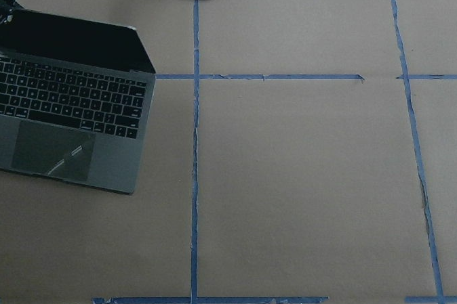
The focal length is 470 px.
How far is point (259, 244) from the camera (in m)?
0.790
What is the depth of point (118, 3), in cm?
95.4
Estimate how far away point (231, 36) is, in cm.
93.3
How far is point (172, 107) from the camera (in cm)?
87.5
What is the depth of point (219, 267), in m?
0.774
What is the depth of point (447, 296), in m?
0.762
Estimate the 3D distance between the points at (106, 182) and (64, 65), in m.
0.222
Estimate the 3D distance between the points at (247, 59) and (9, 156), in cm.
46.7
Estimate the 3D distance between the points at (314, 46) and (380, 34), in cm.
13.6
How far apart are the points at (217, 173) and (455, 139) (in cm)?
43.5
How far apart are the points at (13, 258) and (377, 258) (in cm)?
59.8
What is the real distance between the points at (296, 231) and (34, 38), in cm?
57.3
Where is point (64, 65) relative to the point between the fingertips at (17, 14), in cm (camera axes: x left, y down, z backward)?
-1.3, 4.6, -17.8
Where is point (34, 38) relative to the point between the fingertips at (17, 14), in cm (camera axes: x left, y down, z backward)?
4.5, -0.5, -18.9
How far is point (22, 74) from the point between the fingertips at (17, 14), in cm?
20.0
